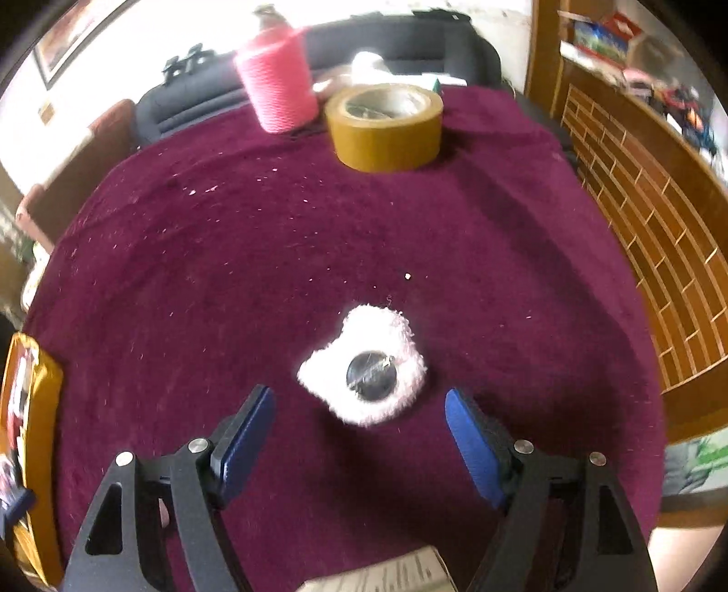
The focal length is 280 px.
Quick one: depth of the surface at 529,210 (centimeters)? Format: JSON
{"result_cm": 18.3}
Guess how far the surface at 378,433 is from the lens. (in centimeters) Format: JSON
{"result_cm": 12.8}
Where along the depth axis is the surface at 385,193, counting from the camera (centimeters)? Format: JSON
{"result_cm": 21.4}
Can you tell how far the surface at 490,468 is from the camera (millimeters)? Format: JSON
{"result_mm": 66}
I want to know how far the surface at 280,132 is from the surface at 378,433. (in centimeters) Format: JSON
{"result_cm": 34.0}
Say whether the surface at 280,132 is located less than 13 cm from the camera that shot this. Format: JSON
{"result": false}
